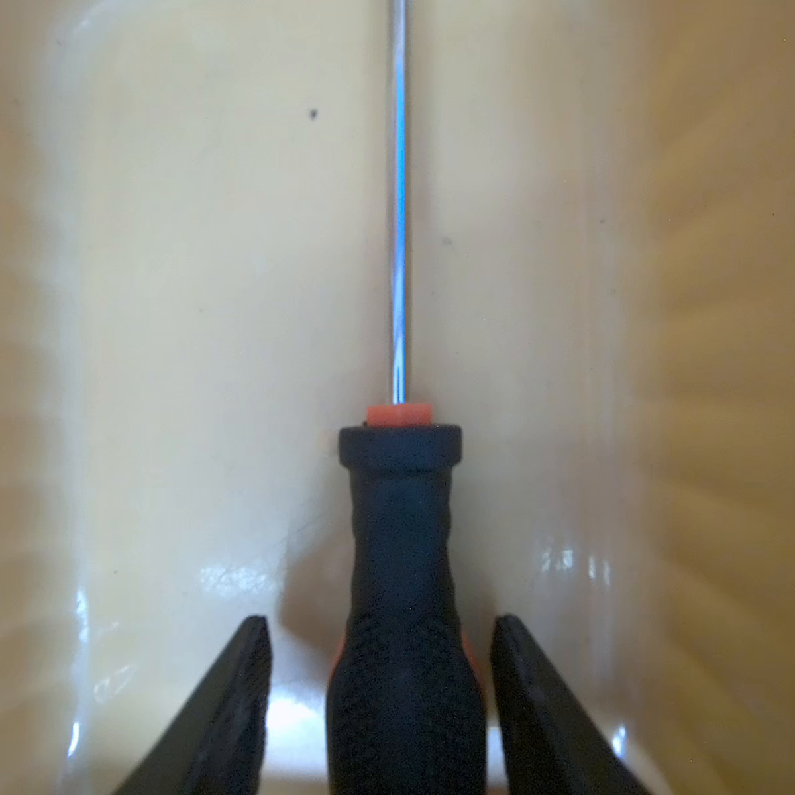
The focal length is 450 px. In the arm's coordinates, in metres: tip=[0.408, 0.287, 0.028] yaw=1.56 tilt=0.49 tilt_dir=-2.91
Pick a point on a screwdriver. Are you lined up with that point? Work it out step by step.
Screwdriver: at (407, 697)
Going straight down, the gripper lands at: (387, 641)
Offset right in the image ≈ 0.006 m
Offset up in the image ≈ 0.000 m
Image right, in the arm's axes = (cos(yaw), sin(yaw)) = (cos(1.56), sin(1.56)) = (0.011, 1.000)
Image up, in the arm's axes = (-sin(yaw), cos(yaw)) = (-1.000, 0.011)
Move = offset right × image right + offset up × image up = 0.006 × (0.011, 1.000) + 0.000 × (-1.000, 0.011) = (0.000, 0.006) m
New position = tip + move = (0.408, 0.287) + (0.000, 0.006) = (0.408, 0.293) m
Distance to move = √(0.000² + 0.006²) = 0.006 m
Lined up (within 0.02 m)? 0.006 < 0.02, so yes
